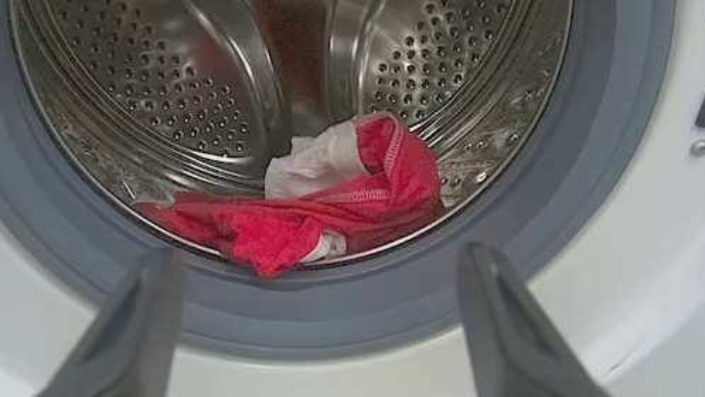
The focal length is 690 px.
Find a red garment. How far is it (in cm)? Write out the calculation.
Position in the image: (264, 231)
Edge pixels: (207, 246), (432, 156)
Span in pixels = sqrt((432 - 207)^2 + (246 - 156)^2) = 242 px
Real span: about 16.1 cm
Depth = focal length * real span / span in pixels = 690 * 16.1 / 242 = 45.9 cm
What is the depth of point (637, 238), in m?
0.39
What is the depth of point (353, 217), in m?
0.47
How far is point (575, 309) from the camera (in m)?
0.41
